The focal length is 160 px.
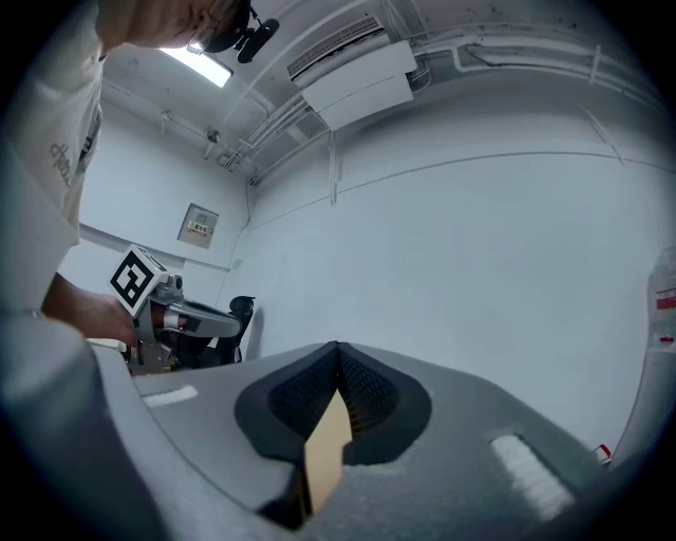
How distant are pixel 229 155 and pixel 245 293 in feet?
6.454

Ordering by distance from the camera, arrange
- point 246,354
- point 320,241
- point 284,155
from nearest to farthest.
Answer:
point 320,241 < point 246,354 < point 284,155

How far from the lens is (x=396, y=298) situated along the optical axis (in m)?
0.848

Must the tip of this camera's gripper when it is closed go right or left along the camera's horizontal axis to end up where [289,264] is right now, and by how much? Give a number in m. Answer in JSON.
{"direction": "left", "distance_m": 0.428}

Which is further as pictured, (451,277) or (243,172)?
(243,172)

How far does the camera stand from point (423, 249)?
0.827 m

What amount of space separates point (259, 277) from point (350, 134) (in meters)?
1.895

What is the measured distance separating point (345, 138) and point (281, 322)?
2006 millimetres

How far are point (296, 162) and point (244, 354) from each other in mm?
2521

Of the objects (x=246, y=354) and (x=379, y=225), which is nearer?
(x=379, y=225)

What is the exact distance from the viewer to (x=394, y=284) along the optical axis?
874 millimetres

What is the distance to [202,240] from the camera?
1.760m

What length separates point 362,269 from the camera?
1011 millimetres

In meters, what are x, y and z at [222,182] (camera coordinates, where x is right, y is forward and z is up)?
(-1.718, 1.920, 1.266)

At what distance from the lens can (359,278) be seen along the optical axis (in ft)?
3.313

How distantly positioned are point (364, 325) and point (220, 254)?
2.168 meters

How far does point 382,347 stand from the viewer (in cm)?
81.6

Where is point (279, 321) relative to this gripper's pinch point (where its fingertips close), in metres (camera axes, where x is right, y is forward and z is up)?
(-0.511, 1.231, -0.434)

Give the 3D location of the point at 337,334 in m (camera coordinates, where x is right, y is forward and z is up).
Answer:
(-0.001, 0.997, -0.440)

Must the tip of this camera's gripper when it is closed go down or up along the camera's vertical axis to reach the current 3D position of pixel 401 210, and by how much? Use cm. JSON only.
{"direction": "up", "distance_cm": 41.3}

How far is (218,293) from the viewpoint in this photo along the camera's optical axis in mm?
1926

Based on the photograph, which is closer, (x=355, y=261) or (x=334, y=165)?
(x=355, y=261)

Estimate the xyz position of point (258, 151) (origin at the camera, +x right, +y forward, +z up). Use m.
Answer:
(-1.069, 1.753, 1.558)

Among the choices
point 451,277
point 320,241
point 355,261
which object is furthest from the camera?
point 320,241

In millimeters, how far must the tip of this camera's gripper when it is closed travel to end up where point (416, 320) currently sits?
805

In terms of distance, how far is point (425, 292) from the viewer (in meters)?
0.770

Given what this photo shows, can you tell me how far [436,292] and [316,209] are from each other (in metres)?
1.174
